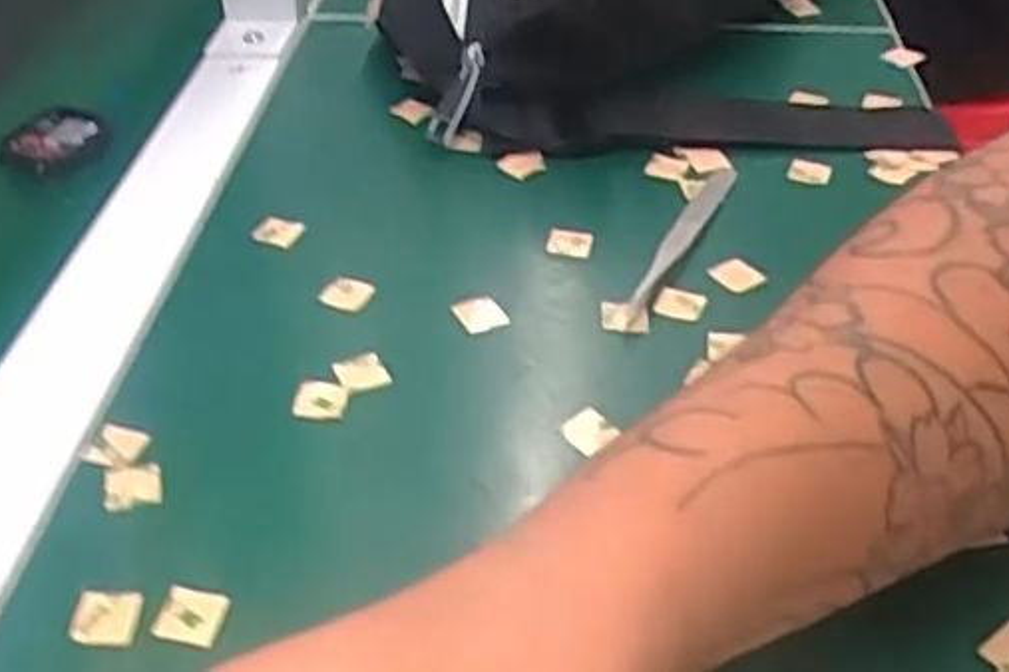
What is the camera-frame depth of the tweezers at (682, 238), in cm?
41.3
